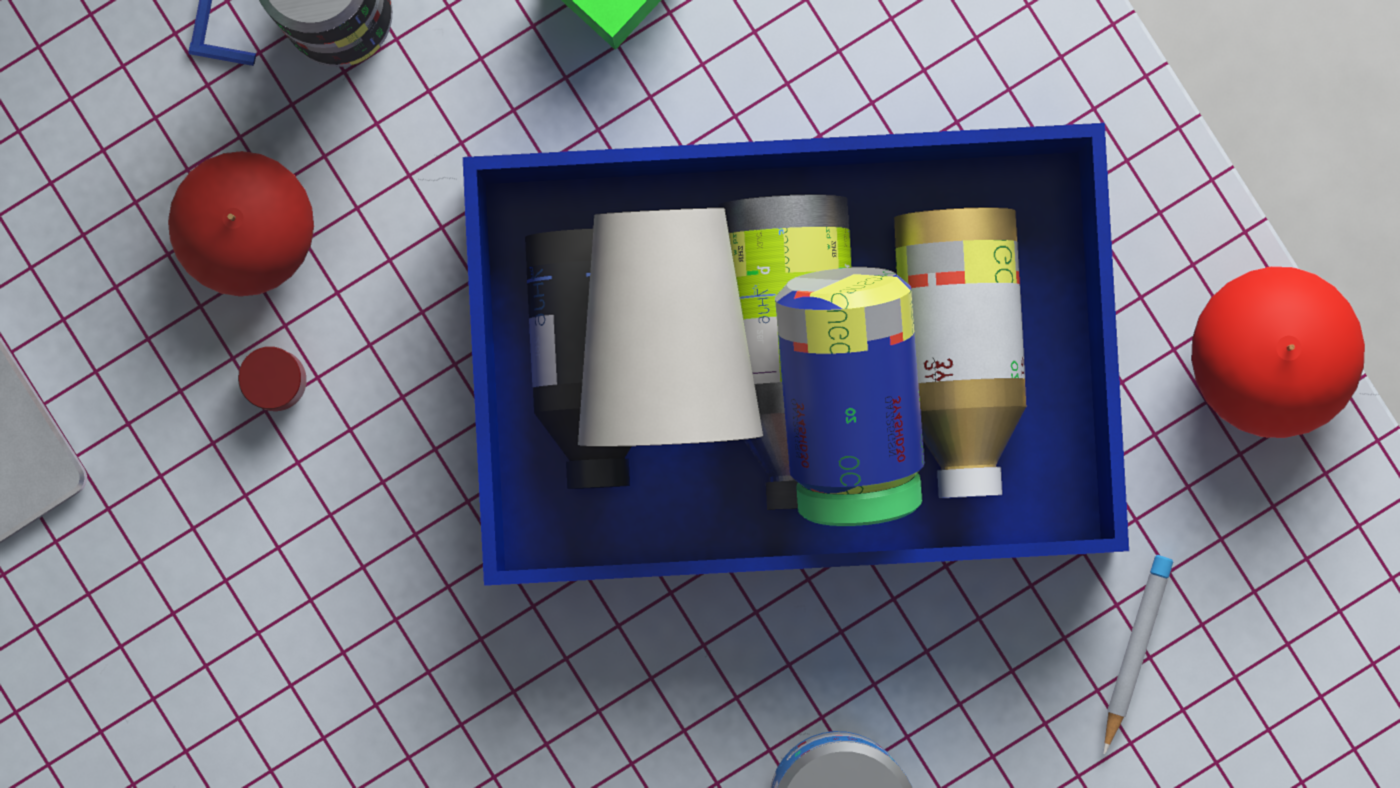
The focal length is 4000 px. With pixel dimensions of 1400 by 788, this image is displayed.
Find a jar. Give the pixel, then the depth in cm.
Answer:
[851,395], 180.9 cm

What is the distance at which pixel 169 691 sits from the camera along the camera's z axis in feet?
6.333

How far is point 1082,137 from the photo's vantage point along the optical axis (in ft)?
6.118

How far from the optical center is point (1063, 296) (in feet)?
6.340

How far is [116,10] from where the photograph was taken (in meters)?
1.944

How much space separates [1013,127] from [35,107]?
18.73 inches

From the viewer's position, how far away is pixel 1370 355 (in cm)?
265.0

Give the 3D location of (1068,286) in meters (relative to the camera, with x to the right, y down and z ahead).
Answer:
(0.178, -0.052, 1.933)

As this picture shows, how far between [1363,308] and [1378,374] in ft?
0.147

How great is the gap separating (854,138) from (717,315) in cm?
11.6

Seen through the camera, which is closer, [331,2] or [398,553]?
[331,2]

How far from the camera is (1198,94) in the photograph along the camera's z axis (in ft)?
8.720

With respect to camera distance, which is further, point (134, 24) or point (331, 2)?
point (134, 24)

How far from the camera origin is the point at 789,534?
1928mm

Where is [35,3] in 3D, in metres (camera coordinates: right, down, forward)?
(-0.323, -0.190, 1.944)

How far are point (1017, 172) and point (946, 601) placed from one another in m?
0.210

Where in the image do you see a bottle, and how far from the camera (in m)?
(965, 339), 1.874 m

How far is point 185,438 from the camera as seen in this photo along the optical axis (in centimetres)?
193.5
